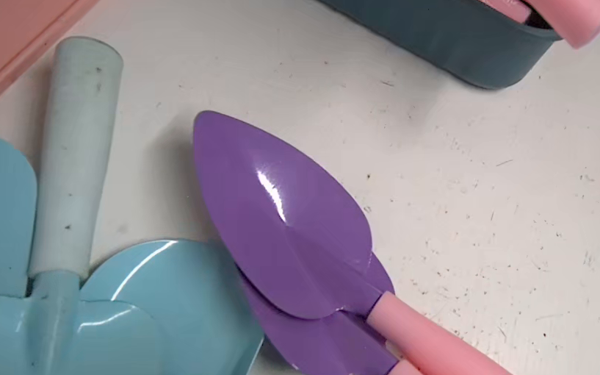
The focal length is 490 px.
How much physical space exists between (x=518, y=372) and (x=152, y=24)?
26.6 cm

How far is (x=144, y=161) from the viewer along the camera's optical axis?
0.27 metres

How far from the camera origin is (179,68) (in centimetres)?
29.9

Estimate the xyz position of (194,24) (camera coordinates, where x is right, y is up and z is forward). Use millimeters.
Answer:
(-54, 86, 317)

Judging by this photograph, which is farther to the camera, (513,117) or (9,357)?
(513,117)

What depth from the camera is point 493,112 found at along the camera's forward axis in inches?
12.84

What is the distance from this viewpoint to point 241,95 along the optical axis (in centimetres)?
29.7

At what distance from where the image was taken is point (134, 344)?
221mm

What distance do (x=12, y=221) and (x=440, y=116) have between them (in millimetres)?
220

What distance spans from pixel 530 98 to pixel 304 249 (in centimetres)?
21.5

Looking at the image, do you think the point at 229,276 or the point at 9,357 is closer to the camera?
the point at 9,357

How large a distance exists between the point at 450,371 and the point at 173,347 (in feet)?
0.38

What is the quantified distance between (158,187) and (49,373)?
0.293 feet

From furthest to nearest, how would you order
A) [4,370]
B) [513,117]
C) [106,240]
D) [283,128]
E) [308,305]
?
[513,117]
[283,128]
[106,240]
[308,305]
[4,370]

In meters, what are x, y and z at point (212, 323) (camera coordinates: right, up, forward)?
(-0.033, -0.054, 0.231)

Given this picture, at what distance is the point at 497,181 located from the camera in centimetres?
29.7

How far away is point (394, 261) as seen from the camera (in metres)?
0.26

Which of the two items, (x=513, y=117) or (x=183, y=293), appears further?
(x=513, y=117)

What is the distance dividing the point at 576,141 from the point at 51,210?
12.25 inches

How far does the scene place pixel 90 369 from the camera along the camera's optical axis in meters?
0.21

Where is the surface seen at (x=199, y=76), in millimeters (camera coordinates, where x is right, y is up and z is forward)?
(-49, 56, 299)

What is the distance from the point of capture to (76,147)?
234 millimetres

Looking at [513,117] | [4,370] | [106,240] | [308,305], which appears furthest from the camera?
[513,117]
